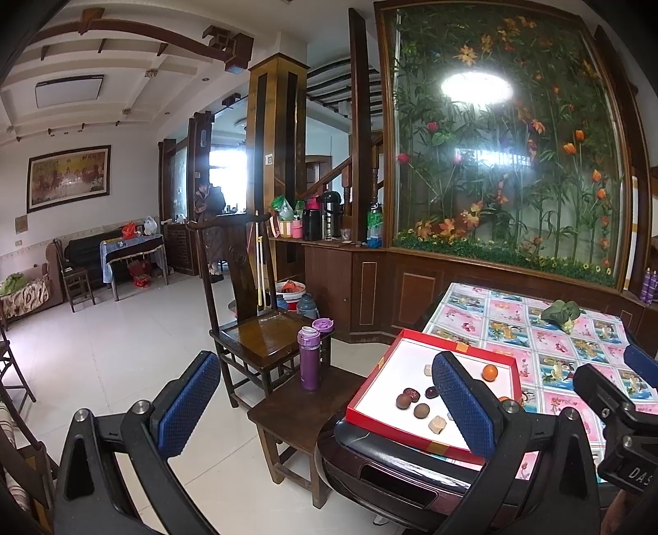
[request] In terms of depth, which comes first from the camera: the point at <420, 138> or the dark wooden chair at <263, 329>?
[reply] The dark wooden chair at <263, 329>.
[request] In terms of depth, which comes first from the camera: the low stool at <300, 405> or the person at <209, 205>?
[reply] The low stool.
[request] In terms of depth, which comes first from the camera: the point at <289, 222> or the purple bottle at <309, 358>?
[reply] The purple bottle at <309, 358>.
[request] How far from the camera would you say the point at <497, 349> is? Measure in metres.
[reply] 0.479 m.
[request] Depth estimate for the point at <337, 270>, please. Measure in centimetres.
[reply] 180.2 cm.
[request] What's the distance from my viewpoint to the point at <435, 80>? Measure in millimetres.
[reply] 1233 mm.
